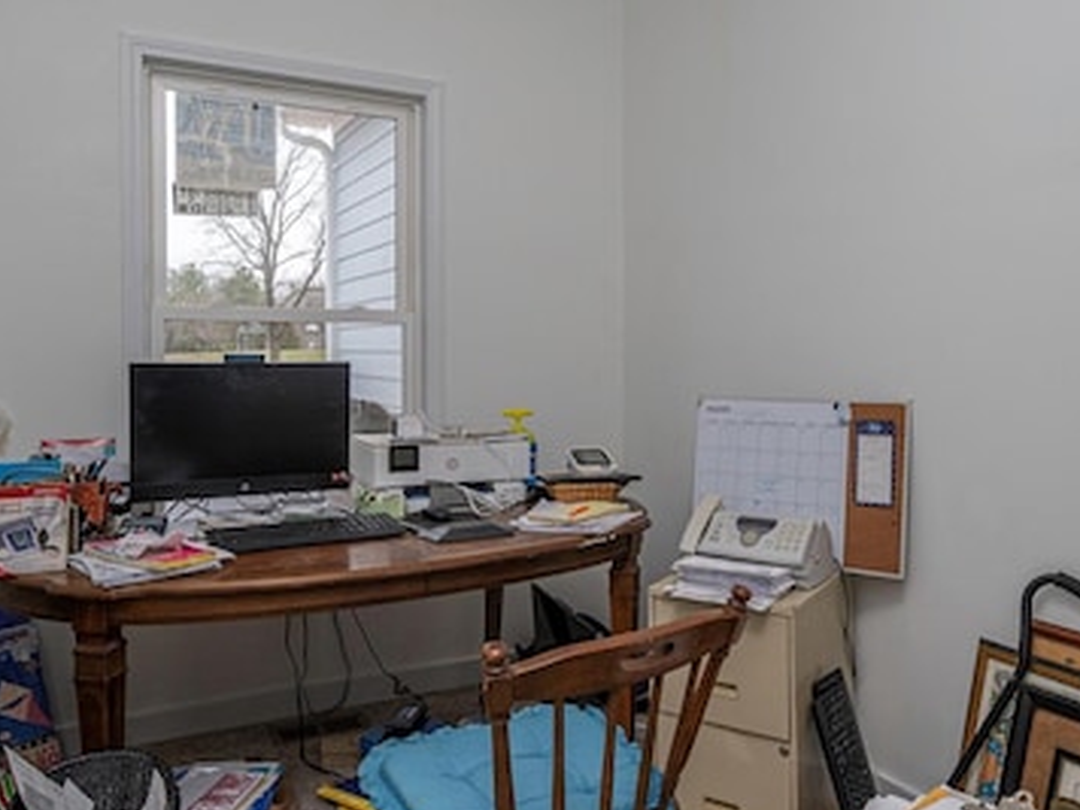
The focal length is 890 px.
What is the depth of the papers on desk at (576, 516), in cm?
243.9
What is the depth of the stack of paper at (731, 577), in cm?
219.5
